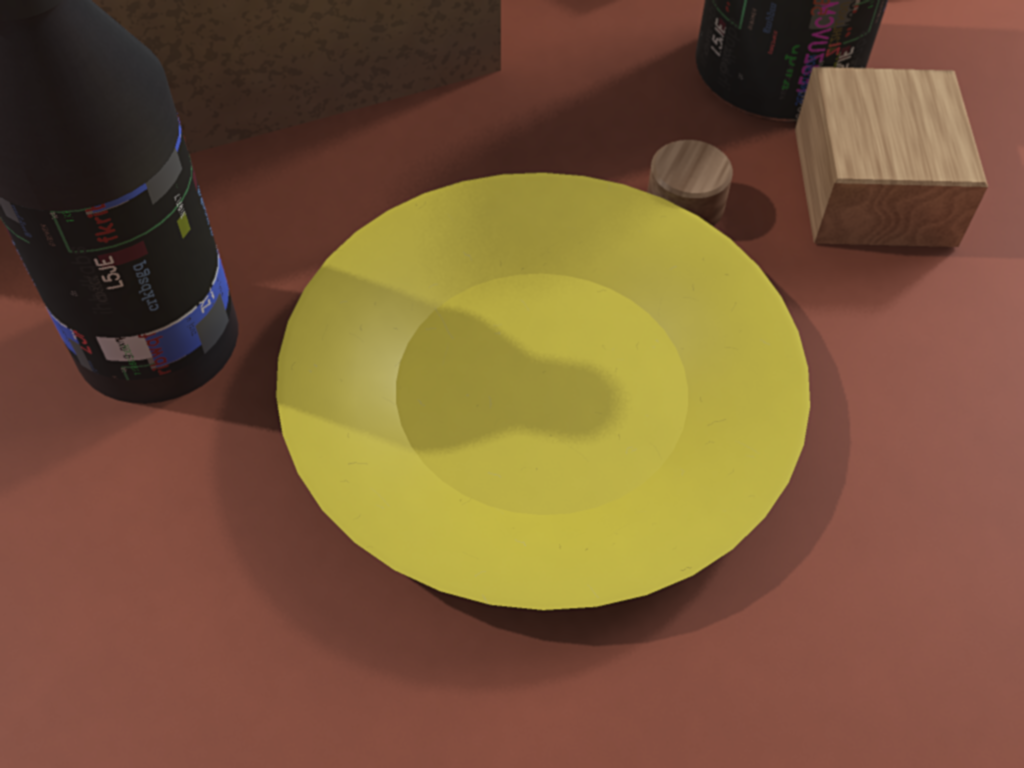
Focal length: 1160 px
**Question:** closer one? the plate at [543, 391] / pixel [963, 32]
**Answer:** The plate at [543, 391]

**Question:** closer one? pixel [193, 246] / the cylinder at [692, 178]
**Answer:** Pixel [193, 246]

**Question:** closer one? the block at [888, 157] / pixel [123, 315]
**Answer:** Pixel [123, 315]

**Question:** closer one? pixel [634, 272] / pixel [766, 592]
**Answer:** Pixel [766, 592]

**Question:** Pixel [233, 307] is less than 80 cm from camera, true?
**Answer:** Yes

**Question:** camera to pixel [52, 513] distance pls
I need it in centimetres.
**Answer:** About 39.0 cm

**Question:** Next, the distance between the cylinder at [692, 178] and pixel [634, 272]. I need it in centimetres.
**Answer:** About 4.5 cm

